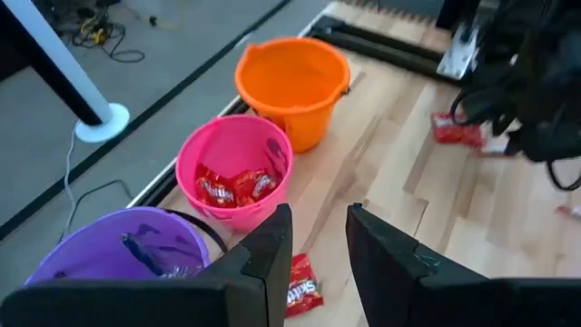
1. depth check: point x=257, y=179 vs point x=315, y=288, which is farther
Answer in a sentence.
Looking at point x=257, y=179 and point x=315, y=288, the one further back is point x=257, y=179.
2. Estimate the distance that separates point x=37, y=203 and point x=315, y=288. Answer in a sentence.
The actual distance between point x=37, y=203 and point x=315, y=288 is close to 162.5cm.
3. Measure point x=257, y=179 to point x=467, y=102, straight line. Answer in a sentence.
Between point x=257, y=179 and point x=467, y=102, the distance is 32.1cm.
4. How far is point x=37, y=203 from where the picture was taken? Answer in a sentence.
From where the picture was taken, point x=37, y=203 is about 140.4cm away.
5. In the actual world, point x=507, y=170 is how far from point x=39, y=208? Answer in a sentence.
Measured point to point, point x=507, y=170 and point x=39, y=208 are 182.3cm apart.
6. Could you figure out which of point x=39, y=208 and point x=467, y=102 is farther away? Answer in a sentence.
In terms of distance to the camera, between point x=39, y=208 and point x=467, y=102 the larger belongs to point x=39, y=208.
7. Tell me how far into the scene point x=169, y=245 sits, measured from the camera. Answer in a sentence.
Measured from the camera, point x=169, y=245 is 37.0cm away.
